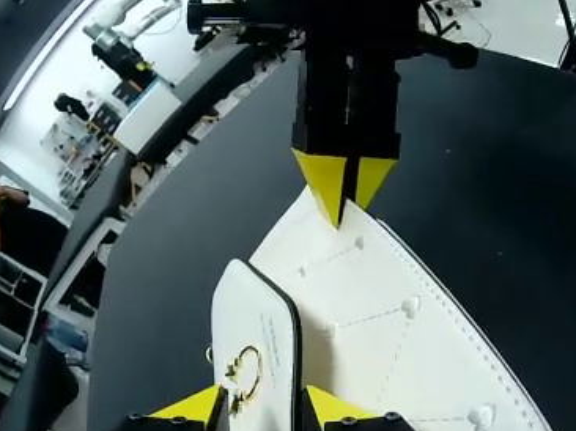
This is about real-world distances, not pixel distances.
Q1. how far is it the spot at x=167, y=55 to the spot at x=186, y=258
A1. Approx. 515.1 cm

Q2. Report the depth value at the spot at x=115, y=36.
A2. Approx. 130.5 cm

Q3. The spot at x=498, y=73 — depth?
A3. Approx. 26.2 cm

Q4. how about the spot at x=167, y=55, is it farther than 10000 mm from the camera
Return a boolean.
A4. False

